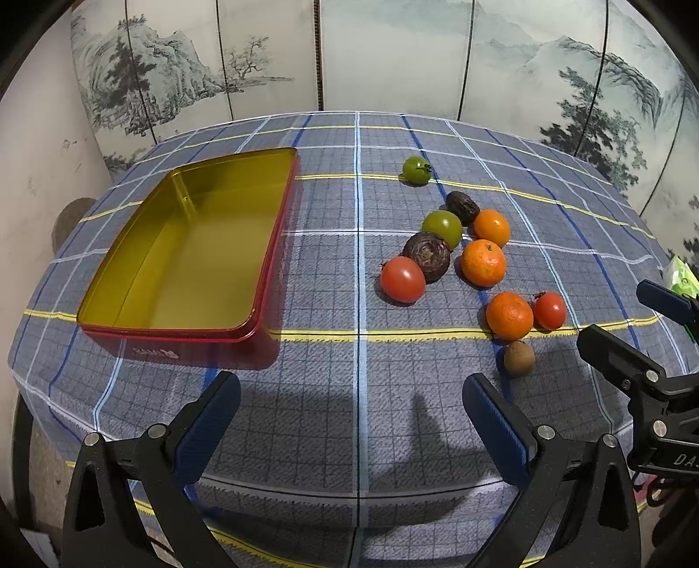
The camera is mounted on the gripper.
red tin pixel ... column 184, row 350
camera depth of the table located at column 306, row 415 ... 0.152 m
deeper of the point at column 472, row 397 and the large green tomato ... The large green tomato
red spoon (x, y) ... Not in this picture
